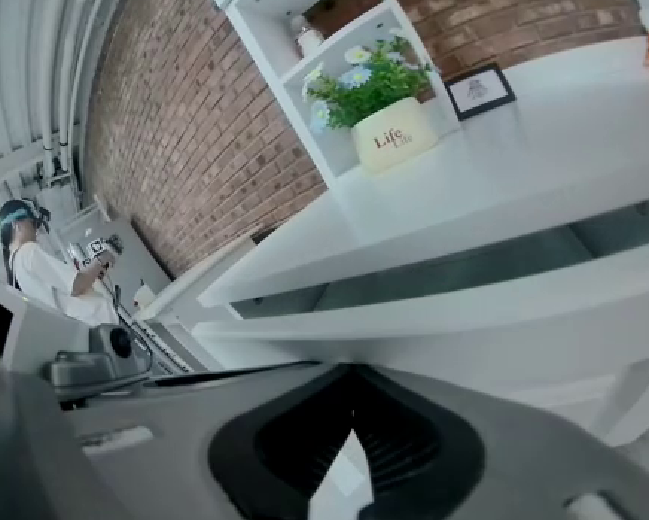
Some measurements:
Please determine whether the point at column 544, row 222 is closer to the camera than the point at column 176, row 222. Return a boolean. True
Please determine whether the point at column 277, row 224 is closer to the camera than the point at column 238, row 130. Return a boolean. False
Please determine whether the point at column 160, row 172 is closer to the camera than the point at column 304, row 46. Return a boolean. False
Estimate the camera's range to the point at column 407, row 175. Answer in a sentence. The range from the camera to the point at column 407, row 175 is 193 mm.
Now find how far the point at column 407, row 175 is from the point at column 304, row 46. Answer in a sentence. Taking depth into account, the point at column 304, row 46 and the point at column 407, row 175 are 519 mm apart.
